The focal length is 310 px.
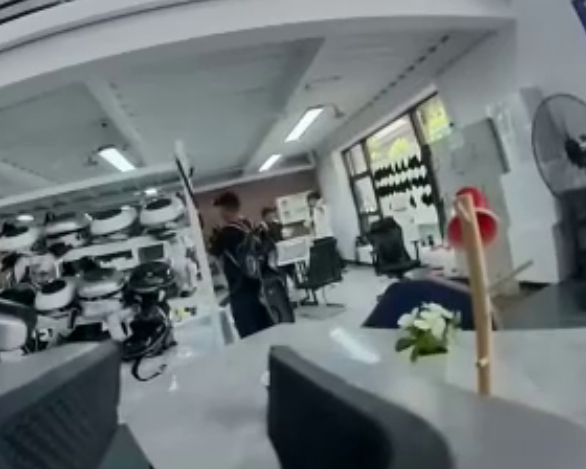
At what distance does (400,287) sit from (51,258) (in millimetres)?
1842

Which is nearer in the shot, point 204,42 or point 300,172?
point 204,42

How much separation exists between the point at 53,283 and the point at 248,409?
1.83m

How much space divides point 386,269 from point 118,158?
368.5 centimetres

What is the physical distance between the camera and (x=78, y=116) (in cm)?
262.2

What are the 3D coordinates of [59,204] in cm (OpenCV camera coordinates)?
(-188.3, -20.9, 209.2)

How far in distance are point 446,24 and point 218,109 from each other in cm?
265.9

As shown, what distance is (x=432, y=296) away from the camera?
3.067 feet

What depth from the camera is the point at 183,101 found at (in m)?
3.14

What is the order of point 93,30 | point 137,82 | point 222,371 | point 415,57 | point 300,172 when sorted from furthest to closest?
point 300,172
point 415,57
point 137,82
point 93,30
point 222,371

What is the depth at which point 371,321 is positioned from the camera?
1.02m

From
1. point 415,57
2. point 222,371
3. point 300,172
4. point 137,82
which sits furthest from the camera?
point 300,172

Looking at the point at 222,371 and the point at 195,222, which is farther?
the point at 195,222

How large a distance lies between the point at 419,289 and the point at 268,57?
104.00 inches

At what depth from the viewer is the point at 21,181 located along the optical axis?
3636mm

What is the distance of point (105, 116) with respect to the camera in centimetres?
284.9

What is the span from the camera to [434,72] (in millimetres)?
3736

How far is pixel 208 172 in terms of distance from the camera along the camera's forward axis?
5404 millimetres

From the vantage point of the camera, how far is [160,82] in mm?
2581

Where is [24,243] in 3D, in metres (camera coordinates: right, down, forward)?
(-1.690, 0.115, 1.541)

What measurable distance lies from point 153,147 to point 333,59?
2824 mm

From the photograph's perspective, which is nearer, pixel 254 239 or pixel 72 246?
pixel 72 246

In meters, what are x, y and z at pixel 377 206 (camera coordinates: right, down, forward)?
(1.580, -0.502, 6.032)
